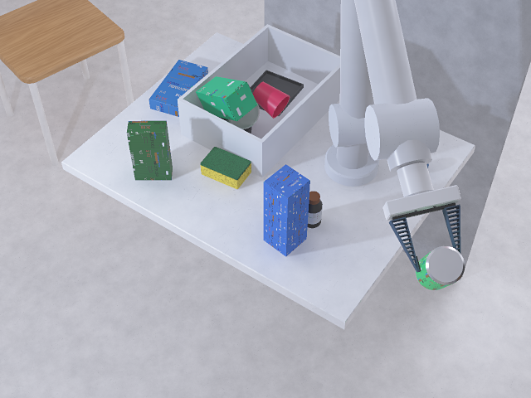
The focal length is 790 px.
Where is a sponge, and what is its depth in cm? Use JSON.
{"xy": [226, 167], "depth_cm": 192.3}
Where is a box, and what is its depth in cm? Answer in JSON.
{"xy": [149, 150], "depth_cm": 187.1}
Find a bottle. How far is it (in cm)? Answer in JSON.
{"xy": [314, 210], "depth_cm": 180.3}
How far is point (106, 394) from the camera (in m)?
2.543
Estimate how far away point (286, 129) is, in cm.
194.7
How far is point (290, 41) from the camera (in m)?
2.141
